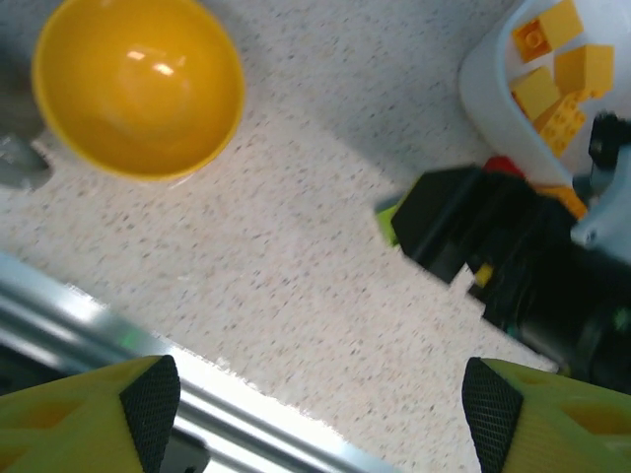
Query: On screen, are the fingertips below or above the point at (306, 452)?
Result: Above
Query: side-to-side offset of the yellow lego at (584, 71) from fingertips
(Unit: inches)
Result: Right by 9.0in
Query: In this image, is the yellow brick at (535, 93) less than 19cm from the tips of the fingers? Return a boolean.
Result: False
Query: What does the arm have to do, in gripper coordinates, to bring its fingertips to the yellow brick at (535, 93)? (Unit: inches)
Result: Right by 7.0in, then up by 1.4in, then forward by 10.8in
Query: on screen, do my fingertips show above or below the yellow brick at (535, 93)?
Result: Below
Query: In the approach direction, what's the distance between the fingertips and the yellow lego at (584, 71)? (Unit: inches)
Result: Approx. 11.7in
